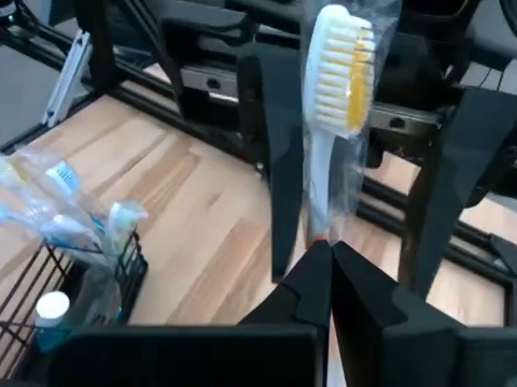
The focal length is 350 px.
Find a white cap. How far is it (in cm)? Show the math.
Pixel: (53, 302)
Endpoints: (52, 291), (52, 326)
Apparent span = 326 - 291 = 35 px
Real span: about 2.8 cm
Distance = focal length * real span / apparent span = 350 * 2.8 / 35 = 28.0 cm
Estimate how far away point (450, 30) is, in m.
0.131
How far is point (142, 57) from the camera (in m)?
0.623
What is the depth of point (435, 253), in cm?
10.3
